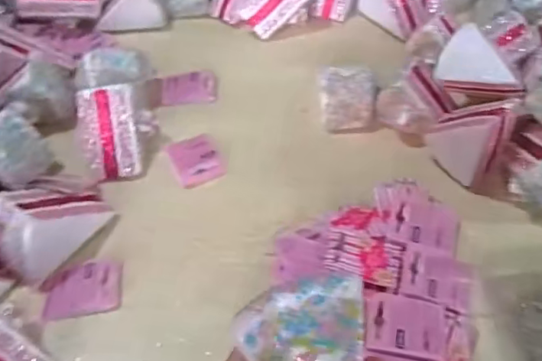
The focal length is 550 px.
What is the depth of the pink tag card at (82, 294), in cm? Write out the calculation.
Opposite edges: (46, 295), (121, 282)
Actual size ≈ 6.0 cm
Apparent size = √((121 − 46)² + (295 − 282)²) = 76 px
Distance = focal length × actual size / apparent size = 550 × 6.0 / 76 = 43.4 cm
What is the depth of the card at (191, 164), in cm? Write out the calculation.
Opposite edges: (185, 139), (203, 184)
Actual size ≈ 4.7 cm
Apparent size = √((203 − 185)² + (184 − 139)²) = 48 px
Distance = focal length × actual size / apparent size = 550 × 4.7 / 48 = 53.9 cm
